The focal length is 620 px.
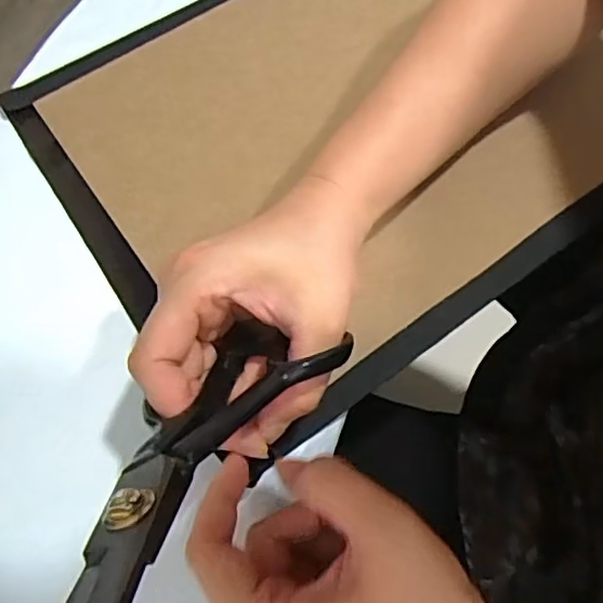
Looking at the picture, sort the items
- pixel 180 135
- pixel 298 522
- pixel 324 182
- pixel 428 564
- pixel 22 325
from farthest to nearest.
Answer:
pixel 180 135 > pixel 22 325 > pixel 324 182 > pixel 298 522 > pixel 428 564

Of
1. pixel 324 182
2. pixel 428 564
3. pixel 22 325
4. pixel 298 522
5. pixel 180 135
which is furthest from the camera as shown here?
pixel 180 135

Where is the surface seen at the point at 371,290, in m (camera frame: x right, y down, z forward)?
(0.038, -0.006, 0.327)

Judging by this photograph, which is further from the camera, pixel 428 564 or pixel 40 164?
pixel 40 164

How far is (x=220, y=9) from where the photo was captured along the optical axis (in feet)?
1.348

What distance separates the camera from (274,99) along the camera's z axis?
386 mm

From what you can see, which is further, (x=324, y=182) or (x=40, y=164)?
(x=40, y=164)

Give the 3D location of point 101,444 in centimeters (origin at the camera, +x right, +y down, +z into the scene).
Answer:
(-9.6, 6.9, 30.5)

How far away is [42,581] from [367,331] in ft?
0.605

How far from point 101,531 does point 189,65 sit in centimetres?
30.5

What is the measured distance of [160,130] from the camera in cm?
37.4

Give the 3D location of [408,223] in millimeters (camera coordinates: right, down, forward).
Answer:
(60, -44, 343)

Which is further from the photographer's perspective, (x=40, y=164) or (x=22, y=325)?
(x=40, y=164)

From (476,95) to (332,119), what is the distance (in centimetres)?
10.0

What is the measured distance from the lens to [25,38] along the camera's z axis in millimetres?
422

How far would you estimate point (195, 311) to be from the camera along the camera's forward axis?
0.811 ft

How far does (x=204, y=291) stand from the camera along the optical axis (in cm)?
24.7

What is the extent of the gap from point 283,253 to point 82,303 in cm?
13.2

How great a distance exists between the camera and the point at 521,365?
51.1 cm

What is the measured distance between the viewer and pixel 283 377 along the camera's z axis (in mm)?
241

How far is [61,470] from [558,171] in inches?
12.29

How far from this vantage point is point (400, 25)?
0.405 meters

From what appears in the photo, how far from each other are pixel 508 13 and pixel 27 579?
1.150 feet
